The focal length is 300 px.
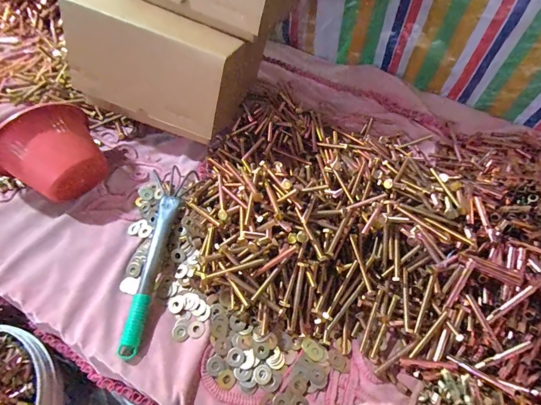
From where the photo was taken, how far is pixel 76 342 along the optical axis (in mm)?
448

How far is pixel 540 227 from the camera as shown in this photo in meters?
0.480

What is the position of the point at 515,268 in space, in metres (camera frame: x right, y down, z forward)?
(0.384, 0.103, 0.473)

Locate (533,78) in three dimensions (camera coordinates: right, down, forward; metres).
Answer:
(0.694, -0.327, 0.797)

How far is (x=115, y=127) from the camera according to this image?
72.6cm

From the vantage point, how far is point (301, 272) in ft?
1.528

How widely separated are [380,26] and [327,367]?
924 mm

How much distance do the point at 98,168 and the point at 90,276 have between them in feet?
0.695

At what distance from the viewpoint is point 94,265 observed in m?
0.514

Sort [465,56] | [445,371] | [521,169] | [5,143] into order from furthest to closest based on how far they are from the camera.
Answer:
[465,56]
[521,169]
[5,143]
[445,371]

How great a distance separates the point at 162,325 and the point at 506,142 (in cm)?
94.9

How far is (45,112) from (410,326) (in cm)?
68.6

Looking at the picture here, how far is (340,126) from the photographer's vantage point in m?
0.802

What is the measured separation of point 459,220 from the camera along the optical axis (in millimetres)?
514

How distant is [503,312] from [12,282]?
772mm

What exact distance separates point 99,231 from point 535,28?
42.64 inches

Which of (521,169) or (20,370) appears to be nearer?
(20,370)

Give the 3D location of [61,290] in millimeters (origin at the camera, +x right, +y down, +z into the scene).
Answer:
(-339, 143, 492)

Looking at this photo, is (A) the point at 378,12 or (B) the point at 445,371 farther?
(A) the point at 378,12

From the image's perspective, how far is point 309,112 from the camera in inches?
30.81

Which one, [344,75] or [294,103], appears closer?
[294,103]

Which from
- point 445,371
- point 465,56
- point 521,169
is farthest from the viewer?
point 465,56

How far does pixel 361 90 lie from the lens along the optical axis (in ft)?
2.968
